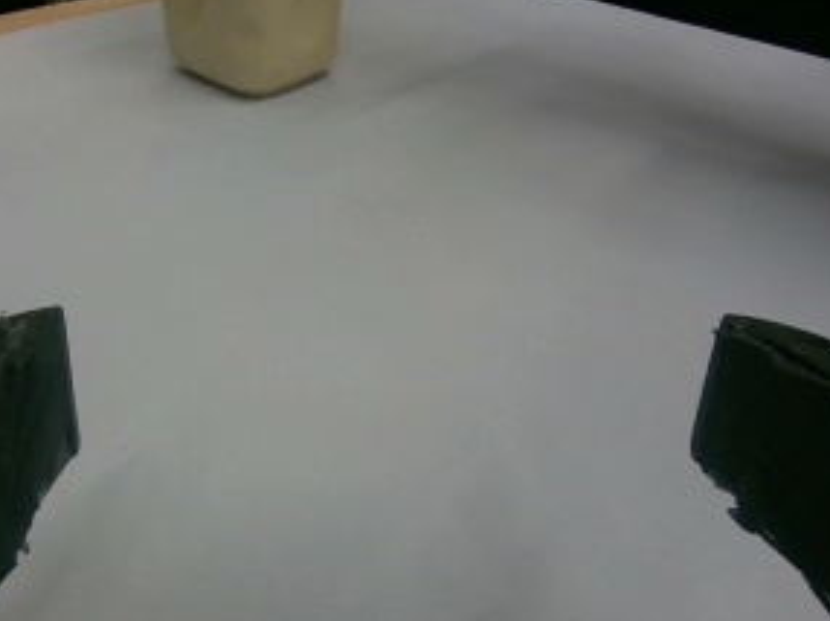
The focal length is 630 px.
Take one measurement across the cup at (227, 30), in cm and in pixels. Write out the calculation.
Physical size ≈ 9.8 cm
Edge pixels: (166, 30), (338, 30)
Apparent size = 338 - 166 = 172 px
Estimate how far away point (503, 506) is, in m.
0.174
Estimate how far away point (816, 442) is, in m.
0.070
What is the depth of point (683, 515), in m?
0.175
